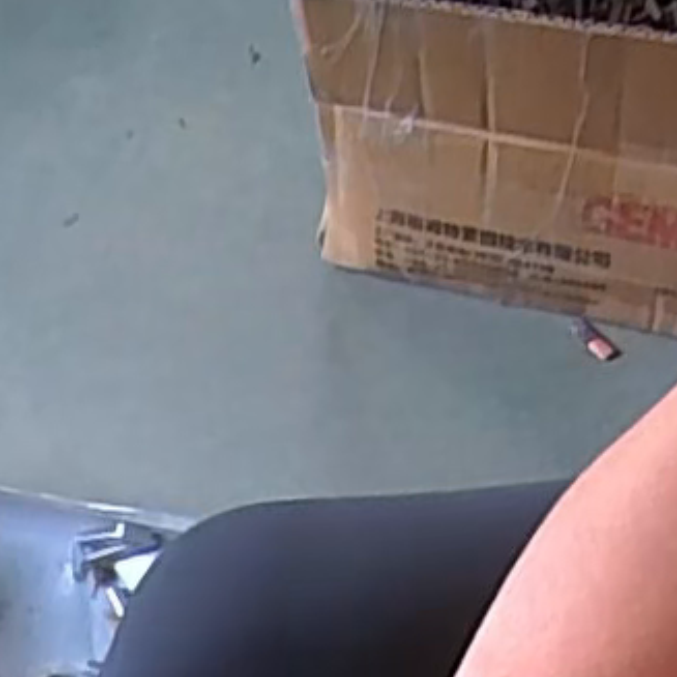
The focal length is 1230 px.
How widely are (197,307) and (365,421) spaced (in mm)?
157

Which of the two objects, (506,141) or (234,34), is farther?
(234,34)

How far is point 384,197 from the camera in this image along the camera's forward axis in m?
0.80

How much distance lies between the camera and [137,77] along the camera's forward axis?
3.388 feet

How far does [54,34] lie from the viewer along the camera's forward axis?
1074 millimetres

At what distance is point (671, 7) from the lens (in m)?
0.85

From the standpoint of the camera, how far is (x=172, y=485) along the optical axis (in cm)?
79.9

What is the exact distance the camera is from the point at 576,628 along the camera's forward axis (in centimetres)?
31.1

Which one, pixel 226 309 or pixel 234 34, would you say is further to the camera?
pixel 234 34

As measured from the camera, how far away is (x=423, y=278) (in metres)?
0.86

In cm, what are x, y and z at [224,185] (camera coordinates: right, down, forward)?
(-8.9, -12.0, 96.4)

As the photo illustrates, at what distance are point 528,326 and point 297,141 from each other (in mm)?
255

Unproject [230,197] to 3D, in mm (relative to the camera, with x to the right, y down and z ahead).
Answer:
(-84, -110, 959)

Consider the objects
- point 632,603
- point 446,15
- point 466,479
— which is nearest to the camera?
point 632,603

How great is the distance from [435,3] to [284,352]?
310 millimetres

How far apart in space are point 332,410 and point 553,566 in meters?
0.51

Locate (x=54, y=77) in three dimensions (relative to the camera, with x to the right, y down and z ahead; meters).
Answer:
(-0.237, -0.218, 1.028)

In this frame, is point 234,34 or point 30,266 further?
point 234,34

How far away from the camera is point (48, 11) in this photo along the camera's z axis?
1.09 m

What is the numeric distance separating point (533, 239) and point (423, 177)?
81 millimetres

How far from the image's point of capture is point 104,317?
880 millimetres

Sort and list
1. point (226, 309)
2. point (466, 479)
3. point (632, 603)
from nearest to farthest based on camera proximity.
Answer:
point (632, 603)
point (466, 479)
point (226, 309)

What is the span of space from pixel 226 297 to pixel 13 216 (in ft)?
0.60
